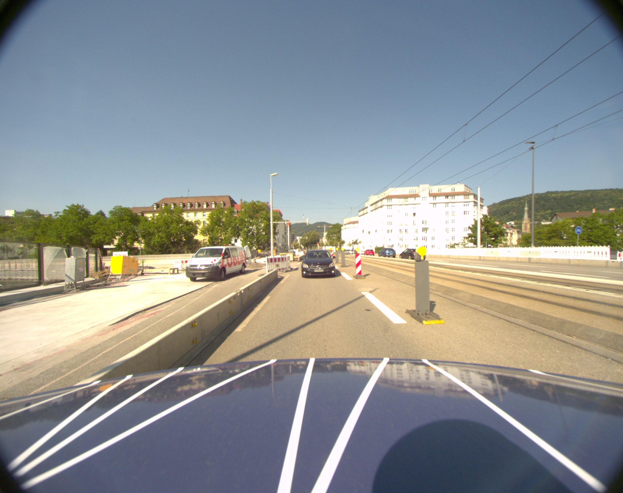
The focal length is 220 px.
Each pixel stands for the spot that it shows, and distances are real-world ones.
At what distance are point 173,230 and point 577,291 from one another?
72834 mm

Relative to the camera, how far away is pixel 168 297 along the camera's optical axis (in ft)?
28.6

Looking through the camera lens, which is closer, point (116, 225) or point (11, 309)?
point (11, 309)

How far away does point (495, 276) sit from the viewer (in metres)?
10.1

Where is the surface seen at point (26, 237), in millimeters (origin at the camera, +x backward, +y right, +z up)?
(-67774, -88595, 3615)

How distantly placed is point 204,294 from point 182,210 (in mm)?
72858

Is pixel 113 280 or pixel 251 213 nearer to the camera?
pixel 113 280

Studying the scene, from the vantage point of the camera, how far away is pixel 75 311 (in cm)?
672

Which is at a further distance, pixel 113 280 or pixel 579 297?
pixel 113 280

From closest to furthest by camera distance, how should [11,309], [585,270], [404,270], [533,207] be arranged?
[11,309], [404,270], [585,270], [533,207]

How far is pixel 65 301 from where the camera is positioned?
8.08m

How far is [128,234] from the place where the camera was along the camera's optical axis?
6748 centimetres

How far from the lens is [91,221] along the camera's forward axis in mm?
68594

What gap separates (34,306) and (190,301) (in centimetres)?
520

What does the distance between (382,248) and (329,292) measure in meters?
74.7

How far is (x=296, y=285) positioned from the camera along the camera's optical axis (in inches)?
381

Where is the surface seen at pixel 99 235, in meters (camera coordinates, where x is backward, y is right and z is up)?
(-66.63, -64.96, 4.21)

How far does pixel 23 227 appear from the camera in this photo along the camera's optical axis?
76550 millimetres

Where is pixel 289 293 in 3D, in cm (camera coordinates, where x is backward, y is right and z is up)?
(-821, -86, -165)

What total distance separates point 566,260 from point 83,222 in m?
104

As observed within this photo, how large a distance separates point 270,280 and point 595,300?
32.1 feet

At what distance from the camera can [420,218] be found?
7623cm

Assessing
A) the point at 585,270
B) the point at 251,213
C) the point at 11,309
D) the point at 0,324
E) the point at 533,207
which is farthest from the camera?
the point at 251,213
